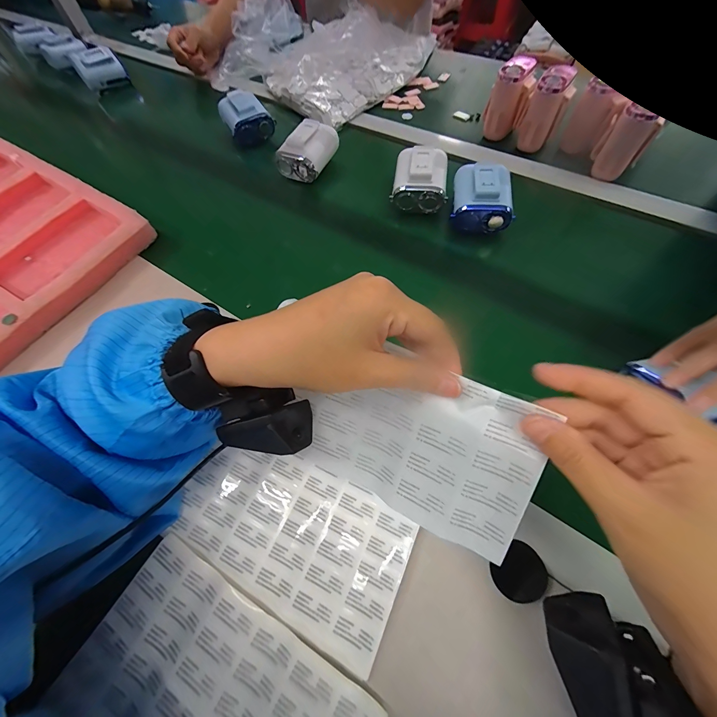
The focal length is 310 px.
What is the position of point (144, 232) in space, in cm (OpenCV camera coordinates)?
(-27.2, -16.0, 39.8)

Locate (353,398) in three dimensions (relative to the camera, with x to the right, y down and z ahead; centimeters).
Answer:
(-0.3, 2.6, 20.0)

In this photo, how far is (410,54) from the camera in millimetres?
635

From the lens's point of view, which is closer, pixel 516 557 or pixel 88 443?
pixel 88 443

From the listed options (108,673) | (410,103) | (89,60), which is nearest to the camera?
(108,673)

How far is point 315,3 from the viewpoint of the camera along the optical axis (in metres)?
0.87

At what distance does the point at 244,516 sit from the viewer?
25.2cm

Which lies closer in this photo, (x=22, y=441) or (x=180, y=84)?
(x=22, y=441)

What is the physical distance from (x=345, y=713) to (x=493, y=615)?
0.366 feet

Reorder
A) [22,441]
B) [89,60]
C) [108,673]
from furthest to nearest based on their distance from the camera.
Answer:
1. [89,60]
2. [108,673]
3. [22,441]

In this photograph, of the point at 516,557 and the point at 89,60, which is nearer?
the point at 516,557

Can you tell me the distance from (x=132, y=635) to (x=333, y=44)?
2.885 feet

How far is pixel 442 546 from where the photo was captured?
23.7 centimetres

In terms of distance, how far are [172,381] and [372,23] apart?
805 millimetres

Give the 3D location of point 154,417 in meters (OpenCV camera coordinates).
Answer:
(-0.118, 0.034, 0.181)

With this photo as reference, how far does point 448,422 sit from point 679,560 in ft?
0.32

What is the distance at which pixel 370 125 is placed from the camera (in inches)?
22.34

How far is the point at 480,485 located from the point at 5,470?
243 millimetres

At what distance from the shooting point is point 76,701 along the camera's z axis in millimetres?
202

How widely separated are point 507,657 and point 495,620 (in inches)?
0.75

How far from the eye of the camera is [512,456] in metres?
0.16

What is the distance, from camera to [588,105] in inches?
17.21

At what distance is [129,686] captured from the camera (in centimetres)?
20.4
